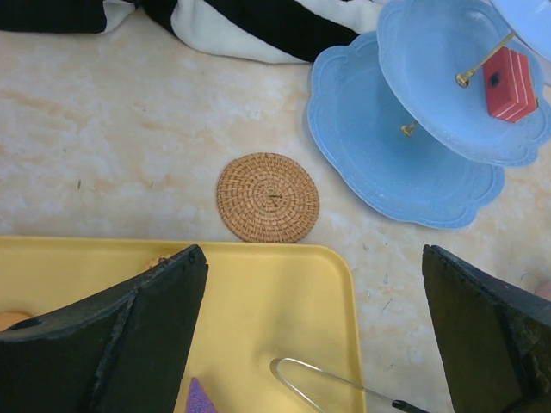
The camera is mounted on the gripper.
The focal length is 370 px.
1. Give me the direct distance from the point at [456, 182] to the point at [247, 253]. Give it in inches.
Just about 10.5 inches.
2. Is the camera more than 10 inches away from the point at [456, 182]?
Yes.
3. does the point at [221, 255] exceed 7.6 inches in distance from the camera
Yes.
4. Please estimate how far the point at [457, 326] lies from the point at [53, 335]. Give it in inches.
Estimated: 4.0 inches.
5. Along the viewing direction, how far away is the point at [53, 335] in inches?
Looks like 2.7 inches.
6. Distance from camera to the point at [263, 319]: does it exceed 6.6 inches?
Yes.
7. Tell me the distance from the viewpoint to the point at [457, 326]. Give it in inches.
Close to 4.2 inches.
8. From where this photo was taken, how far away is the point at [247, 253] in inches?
Around 13.1 inches.
